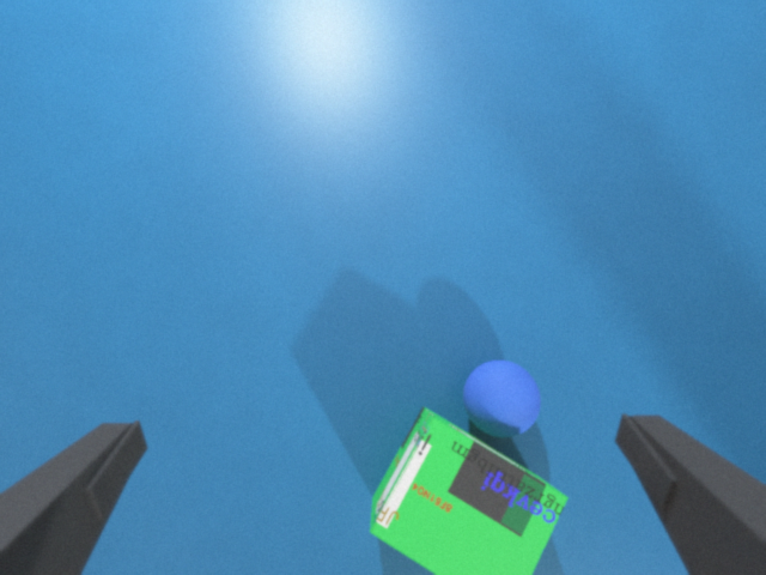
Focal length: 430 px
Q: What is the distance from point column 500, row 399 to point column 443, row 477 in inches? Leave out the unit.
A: 2.0
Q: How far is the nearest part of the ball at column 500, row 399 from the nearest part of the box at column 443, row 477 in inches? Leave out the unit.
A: 0.2
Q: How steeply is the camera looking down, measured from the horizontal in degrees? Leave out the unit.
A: 80
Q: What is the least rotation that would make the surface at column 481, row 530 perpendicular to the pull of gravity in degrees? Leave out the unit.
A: 0
